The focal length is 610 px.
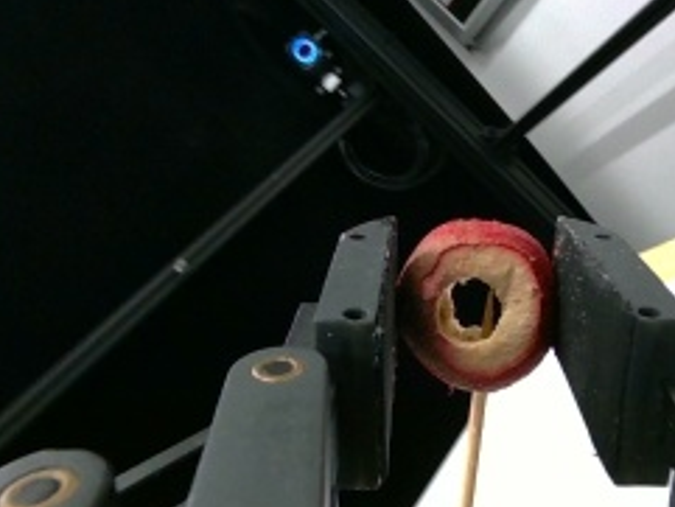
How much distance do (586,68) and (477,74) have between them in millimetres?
613

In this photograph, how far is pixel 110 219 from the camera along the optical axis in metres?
1.328

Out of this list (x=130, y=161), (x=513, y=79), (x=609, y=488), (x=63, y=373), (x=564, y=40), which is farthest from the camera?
(x=513, y=79)

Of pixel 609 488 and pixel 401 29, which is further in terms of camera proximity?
pixel 401 29

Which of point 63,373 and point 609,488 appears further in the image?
point 63,373

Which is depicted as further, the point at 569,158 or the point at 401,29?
the point at 569,158

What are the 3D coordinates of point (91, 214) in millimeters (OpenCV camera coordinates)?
(-493, -82, 1319)

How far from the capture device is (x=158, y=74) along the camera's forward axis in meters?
1.424

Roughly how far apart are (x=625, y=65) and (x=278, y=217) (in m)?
0.982

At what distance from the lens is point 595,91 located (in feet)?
5.253

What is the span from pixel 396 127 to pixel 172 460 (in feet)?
5.264

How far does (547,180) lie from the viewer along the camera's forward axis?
1647 millimetres

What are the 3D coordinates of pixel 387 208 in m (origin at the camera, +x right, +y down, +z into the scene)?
(0.134, -0.117, 1.572)

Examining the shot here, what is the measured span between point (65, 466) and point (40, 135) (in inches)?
55.29

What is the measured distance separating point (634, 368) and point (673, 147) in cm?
173.3

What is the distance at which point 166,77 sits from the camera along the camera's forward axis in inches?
56.24

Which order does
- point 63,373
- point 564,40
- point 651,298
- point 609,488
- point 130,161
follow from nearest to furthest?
point 651,298 < point 609,488 < point 63,373 < point 130,161 < point 564,40

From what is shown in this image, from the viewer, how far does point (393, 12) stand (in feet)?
5.207

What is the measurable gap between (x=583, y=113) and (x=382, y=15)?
637 millimetres

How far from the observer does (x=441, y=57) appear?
5.269 feet

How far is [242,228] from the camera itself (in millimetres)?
1390

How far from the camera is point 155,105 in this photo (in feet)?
4.621

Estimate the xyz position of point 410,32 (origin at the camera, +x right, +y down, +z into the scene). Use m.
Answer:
(0.196, -0.591, 1.594)
